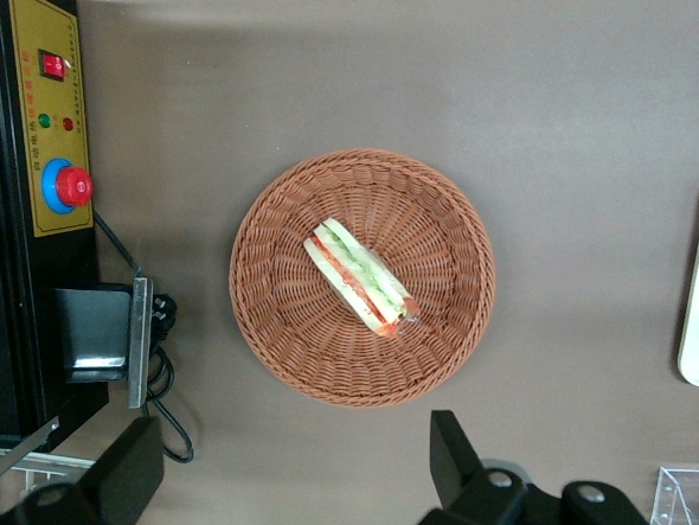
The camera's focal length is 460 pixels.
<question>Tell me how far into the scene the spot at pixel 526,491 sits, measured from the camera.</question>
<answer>102mm</answer>
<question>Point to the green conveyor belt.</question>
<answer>No green conveyor belt in view, so I can't say.</answer>
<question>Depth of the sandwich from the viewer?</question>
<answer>465mm</answer>
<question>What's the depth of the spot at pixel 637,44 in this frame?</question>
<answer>496mm</answer>
